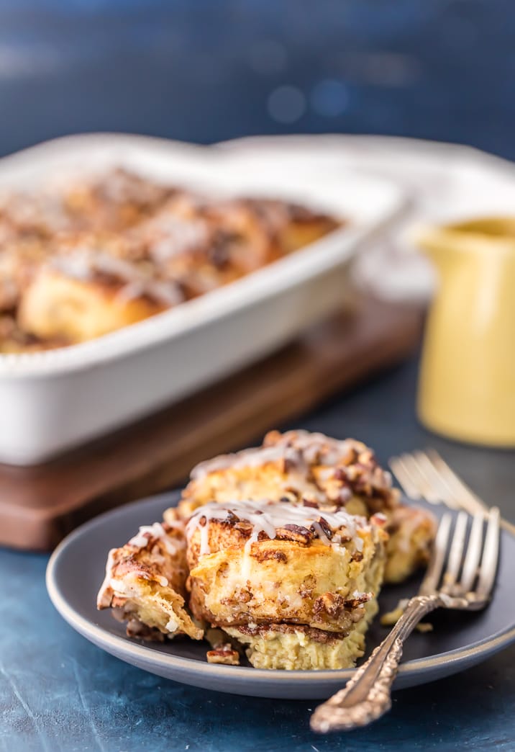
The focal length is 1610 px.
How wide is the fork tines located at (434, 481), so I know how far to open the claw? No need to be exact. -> The fork tines located at (434, 481): about 2 centimeters.
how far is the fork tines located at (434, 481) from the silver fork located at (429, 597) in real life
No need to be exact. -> About 18 centimeters, straight-line.
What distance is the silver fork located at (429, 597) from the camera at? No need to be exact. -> Depth: 59 centimeters.
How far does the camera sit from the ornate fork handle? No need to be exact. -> About 52 centimeters from the camera.
